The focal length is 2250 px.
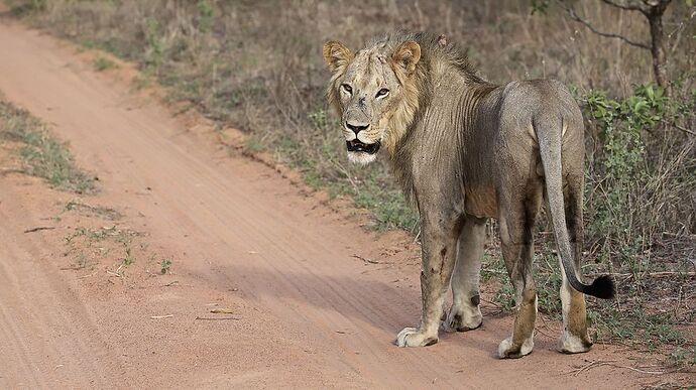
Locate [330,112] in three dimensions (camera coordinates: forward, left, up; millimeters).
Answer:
(22312, 175, 821)

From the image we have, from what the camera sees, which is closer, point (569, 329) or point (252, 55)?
point (569, 329)

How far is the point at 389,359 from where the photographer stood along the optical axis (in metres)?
12.1

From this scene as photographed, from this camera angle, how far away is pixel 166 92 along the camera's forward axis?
2608 centimetres

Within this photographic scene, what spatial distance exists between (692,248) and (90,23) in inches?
739

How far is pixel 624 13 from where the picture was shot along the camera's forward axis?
24.5m

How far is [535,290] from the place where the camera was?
36.8 ft

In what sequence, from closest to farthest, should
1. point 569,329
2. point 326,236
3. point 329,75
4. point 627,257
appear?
point 569,329 < point 627,257 < point 326,236 < point 329,75

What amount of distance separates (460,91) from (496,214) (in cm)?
103

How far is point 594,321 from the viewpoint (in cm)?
1230

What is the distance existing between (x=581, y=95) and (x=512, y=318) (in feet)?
13.4

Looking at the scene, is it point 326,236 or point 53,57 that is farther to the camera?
point 53,57

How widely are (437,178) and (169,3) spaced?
1948 centimetres

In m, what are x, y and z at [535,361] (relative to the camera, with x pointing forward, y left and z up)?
(11.48, -0.96, -0.85)

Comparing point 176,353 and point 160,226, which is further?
point 160,226

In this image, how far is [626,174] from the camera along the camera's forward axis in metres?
15.4

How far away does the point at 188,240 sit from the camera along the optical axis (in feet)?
56.6

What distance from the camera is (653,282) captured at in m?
13.7

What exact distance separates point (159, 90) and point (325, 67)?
202 centimetres

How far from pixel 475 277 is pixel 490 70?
12.2m

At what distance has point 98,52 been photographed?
98.0ft

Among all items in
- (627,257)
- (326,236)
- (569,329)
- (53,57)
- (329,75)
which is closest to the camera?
(569,329)

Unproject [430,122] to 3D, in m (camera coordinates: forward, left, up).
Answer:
(12.56, -0.46, 0.41)
